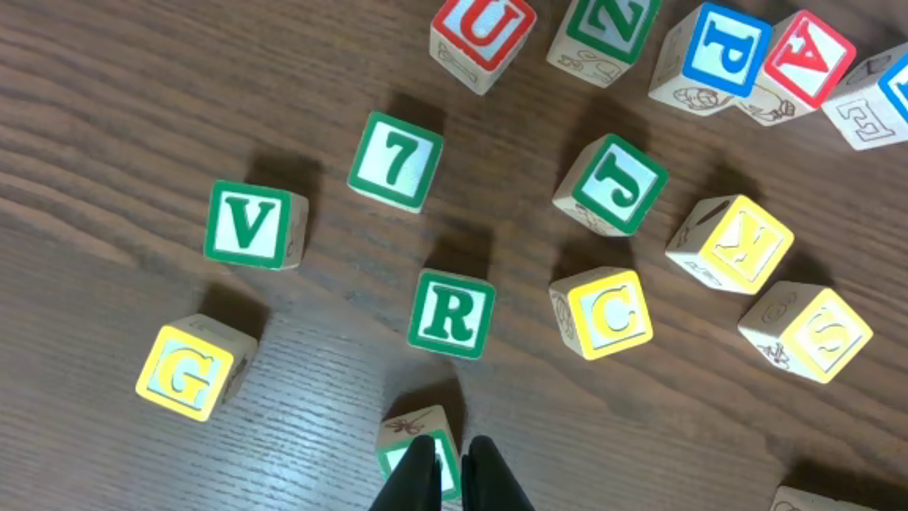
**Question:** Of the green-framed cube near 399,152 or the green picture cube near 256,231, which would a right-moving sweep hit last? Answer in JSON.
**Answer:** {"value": "the green-framed cube"}

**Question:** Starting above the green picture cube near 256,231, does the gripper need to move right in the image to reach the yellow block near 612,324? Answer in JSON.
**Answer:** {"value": "yes"}

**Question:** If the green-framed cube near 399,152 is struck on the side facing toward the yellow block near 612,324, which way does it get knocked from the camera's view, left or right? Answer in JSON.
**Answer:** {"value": "left"}

